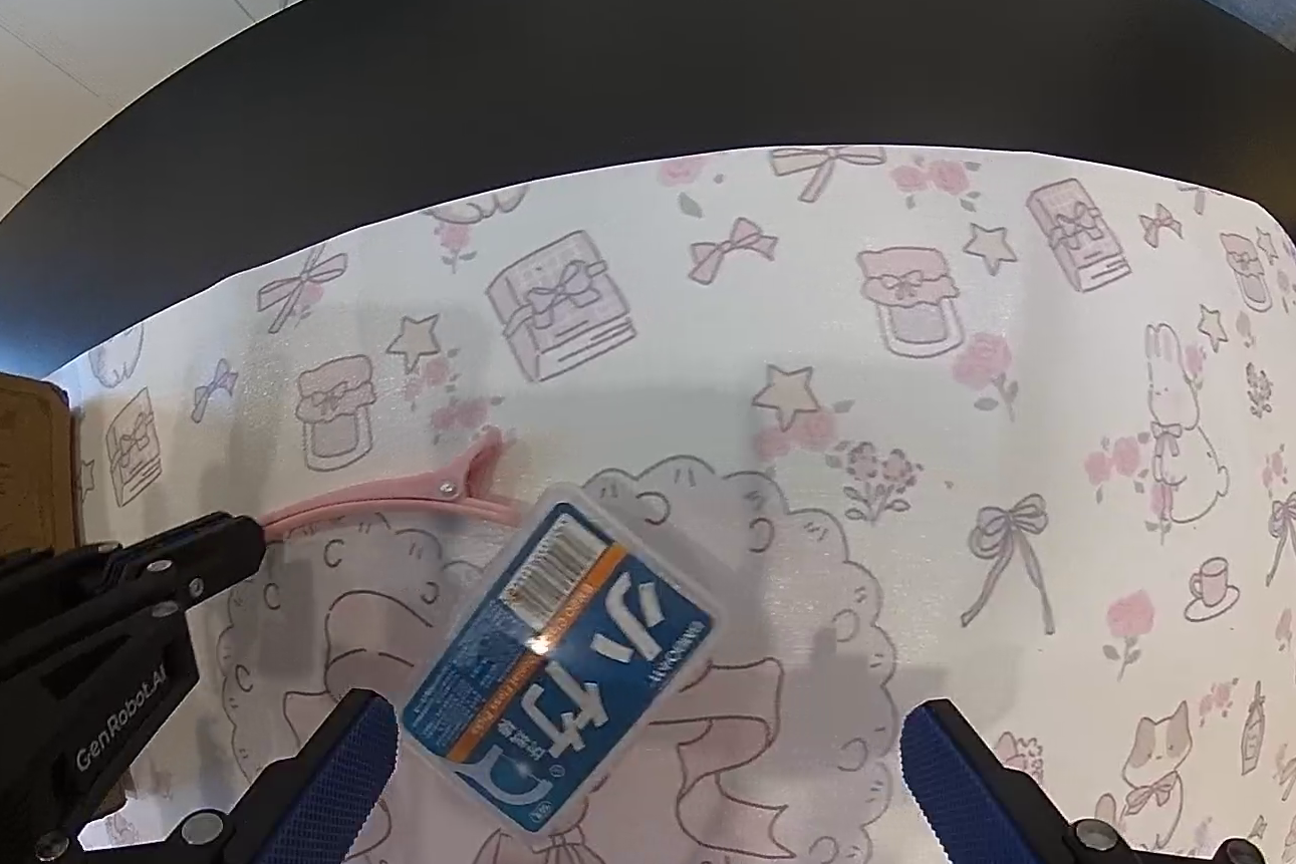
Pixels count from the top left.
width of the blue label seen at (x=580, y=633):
5 cm.
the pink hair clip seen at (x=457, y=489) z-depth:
17 cm.
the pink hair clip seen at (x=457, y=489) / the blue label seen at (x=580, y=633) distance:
6 cm.
